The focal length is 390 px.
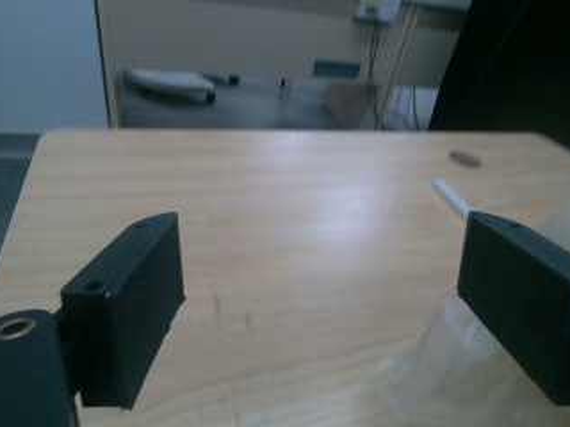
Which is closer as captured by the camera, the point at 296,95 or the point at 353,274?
the point at 353,274

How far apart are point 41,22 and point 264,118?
103.5 cm

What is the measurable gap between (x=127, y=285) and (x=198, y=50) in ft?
4.952

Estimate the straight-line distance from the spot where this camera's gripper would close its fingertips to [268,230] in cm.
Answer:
24.9

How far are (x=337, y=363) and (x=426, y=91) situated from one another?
1.848 m

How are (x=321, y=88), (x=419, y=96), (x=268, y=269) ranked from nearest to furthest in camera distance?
(x=268, y=269) → (x=419, y=96) → (x=321, y=88)

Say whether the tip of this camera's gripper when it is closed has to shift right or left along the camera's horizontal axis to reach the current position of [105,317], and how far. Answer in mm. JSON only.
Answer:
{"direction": "left", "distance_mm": 38}

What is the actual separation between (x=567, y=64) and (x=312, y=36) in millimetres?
909

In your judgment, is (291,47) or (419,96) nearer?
(291,47)

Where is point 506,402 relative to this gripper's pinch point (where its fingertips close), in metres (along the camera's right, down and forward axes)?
(0.077, 0.066, 0.035)

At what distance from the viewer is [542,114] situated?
1.455m

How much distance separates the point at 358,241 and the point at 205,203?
0.500 ft

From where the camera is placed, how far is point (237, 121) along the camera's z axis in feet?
6.222

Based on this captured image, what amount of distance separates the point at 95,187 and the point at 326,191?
238mm

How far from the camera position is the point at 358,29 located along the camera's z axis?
153.2 cm

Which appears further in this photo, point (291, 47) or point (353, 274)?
point (291, 47)

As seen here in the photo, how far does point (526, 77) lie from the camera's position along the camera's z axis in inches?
57.58

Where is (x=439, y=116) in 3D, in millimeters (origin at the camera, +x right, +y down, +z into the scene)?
(640, -405, 1610)

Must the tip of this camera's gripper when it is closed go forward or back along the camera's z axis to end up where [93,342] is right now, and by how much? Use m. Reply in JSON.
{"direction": "back", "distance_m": 0.049}

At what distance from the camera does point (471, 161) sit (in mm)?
565

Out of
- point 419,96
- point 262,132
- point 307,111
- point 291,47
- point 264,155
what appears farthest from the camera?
point 307,111

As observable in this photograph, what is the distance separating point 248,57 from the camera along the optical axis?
148.2 cm

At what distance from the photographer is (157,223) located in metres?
0.087

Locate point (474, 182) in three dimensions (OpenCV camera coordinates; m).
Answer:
(0.250, -0.041, 0.512)

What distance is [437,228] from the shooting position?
409 mm

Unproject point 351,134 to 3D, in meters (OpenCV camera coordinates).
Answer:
(0.097, -0.116, 0.568)

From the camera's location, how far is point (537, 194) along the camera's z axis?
0.514m
